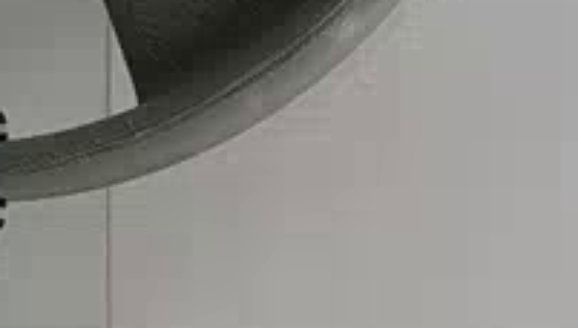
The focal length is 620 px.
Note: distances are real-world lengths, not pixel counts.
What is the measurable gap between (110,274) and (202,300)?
0.064 m

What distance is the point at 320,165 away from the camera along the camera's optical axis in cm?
41.1

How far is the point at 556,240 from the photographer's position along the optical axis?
0.412 metres

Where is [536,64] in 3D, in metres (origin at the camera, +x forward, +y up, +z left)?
(0.413, 0.065, -0.160)

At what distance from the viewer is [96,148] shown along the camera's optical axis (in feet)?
0.441

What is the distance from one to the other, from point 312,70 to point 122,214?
0.986 ft

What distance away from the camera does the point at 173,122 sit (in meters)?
0.134

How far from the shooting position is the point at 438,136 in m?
0.412

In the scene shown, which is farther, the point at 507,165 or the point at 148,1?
the point at 507,165

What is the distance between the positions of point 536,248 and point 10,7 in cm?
38.5

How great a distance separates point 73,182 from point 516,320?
0.350 m

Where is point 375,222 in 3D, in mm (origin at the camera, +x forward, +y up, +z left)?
(411, -39, -56)

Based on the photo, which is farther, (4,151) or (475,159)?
(475,159)

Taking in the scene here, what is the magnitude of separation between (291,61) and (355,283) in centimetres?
29.7

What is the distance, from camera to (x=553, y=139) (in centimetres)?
41.3

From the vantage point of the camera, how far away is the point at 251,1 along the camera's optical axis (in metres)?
0.156

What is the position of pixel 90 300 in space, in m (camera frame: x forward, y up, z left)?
(0.408, -0.092, 0.133)

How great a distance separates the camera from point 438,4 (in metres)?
0.413

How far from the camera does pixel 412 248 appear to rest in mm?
411

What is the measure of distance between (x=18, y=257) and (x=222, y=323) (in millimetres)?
145

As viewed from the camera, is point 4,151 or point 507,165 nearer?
point 4,151
